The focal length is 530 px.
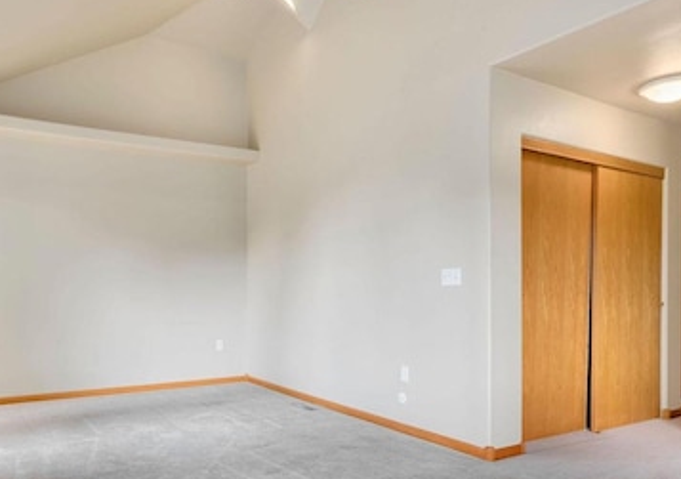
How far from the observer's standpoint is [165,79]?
246 inches

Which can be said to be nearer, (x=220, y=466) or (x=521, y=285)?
(x=220, y=466)

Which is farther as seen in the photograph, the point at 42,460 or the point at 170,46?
the point at 170,46

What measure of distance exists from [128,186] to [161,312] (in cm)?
145

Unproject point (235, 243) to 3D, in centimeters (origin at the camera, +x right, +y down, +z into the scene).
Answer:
(-132, 7, 655)

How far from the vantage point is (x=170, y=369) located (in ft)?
19.3

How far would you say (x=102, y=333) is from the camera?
18.0ft

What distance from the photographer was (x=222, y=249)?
21.1 feet

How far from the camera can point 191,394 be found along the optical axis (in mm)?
5568

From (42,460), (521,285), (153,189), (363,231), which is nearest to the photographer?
(42,460)

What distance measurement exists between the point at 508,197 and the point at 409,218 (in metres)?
0.78

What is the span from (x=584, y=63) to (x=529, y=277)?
56.4 inches

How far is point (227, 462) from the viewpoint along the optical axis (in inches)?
131

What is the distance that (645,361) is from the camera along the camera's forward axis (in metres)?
4.87

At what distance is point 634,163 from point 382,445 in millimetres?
3142

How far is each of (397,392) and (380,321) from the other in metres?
0.61

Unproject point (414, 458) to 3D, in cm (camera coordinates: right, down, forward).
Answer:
(49, 149, 353)

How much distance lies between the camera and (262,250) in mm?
6311

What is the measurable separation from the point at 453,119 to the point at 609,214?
1.65 m

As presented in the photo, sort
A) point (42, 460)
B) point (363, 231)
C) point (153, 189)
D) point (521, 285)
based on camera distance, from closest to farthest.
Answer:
point (42, 460) < point (521, 285) < point (363, 231) < point (153, 189)

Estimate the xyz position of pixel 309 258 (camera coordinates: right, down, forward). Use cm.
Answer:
(-34, 22, 547)

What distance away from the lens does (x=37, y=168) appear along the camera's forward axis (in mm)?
5311
